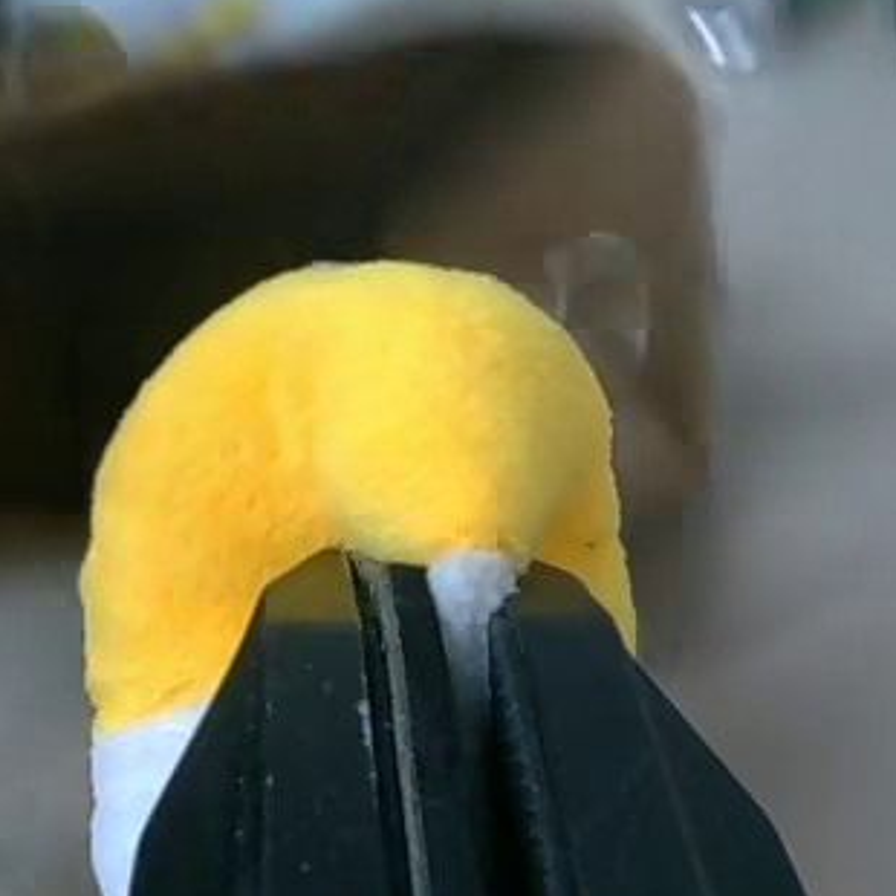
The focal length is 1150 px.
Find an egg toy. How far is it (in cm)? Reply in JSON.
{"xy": [342, 455], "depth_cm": 9.5}
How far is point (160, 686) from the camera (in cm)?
9.9
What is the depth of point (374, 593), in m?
0.08
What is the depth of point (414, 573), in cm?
8.5
